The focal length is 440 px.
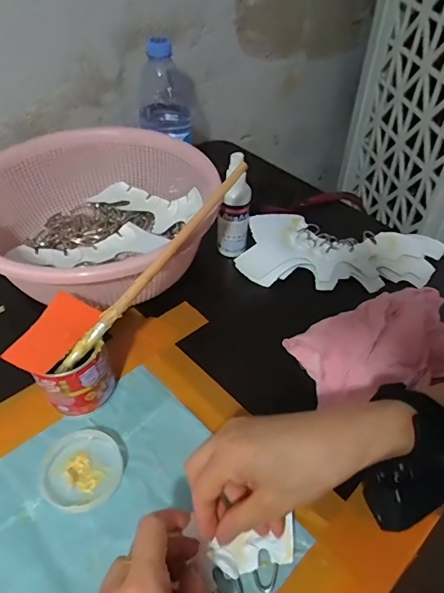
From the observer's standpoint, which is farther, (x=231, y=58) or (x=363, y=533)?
(x=231, y=58)

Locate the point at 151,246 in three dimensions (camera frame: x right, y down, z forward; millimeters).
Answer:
(-91, -64, 572)

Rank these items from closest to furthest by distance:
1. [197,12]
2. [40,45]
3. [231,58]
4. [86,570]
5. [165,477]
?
[86,570]
[165,477]
[40,45]
[197,12]
[231,58]

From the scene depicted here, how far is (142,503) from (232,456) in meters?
0.12

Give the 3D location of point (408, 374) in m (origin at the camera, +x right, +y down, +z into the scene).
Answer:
(0.181, 0.075, 0.423)

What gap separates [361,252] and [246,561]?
0.37 meters

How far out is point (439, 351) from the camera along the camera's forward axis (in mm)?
437

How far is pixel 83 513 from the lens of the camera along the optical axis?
0.35 meters

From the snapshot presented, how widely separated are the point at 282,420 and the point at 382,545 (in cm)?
13.7

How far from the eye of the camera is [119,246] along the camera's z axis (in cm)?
57.2

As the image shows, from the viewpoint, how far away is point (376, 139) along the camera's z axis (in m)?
0.84

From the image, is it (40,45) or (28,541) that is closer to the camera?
(28,541)

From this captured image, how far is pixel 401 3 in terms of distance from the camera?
713mm

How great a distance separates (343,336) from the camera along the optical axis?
0.44 m

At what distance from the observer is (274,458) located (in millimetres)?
286

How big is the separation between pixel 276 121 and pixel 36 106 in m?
0.49

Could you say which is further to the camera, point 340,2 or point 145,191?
point 340,2

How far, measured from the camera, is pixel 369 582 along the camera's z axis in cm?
31.6

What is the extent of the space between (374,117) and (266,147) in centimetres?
21.2

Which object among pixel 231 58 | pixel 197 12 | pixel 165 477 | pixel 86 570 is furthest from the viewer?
pixel 231 58

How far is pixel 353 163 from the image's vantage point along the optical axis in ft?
3.09

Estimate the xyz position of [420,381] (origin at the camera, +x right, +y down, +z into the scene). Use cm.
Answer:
(19.2, 8.3, 42.1)

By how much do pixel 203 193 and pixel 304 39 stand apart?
478mm
